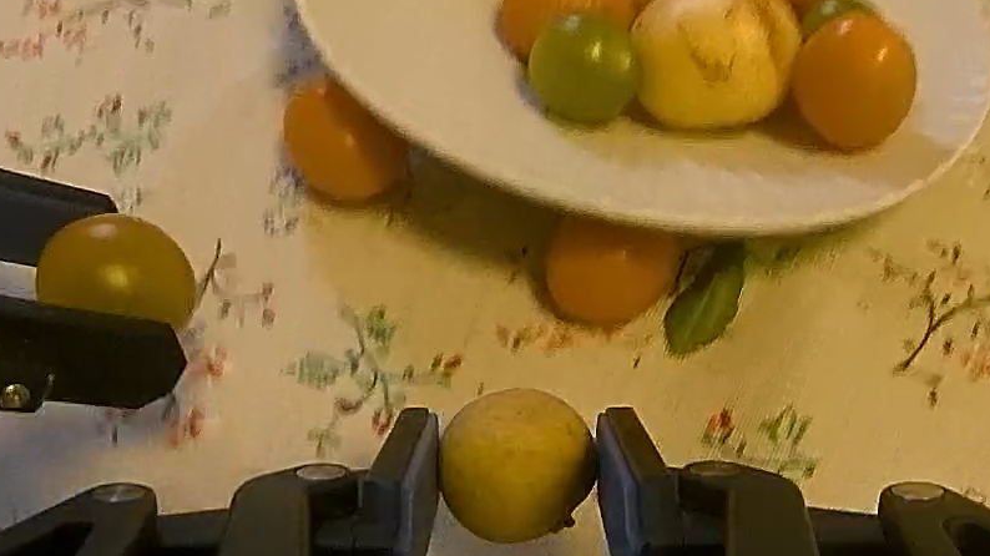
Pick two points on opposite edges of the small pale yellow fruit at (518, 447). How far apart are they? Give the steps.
Real size ≈ 2.3 cm
Opposite edges: (518, 388), (518, 544)
Size in the image = 544 − 388 = 156 px
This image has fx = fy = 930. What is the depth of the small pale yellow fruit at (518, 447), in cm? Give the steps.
Distance from the camera = focal length × real size ÷ size in the image = 930 × 2.3 ÷ 156 = 13.7 cm
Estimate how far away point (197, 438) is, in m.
0.200
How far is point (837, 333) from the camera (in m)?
0.224
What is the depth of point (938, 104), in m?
0.239
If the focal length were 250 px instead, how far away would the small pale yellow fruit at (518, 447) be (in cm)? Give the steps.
Distance from the camera = focal length × real size ÷ size in the image = 250 × 2.3 ÷ 156 = 3.7 cm
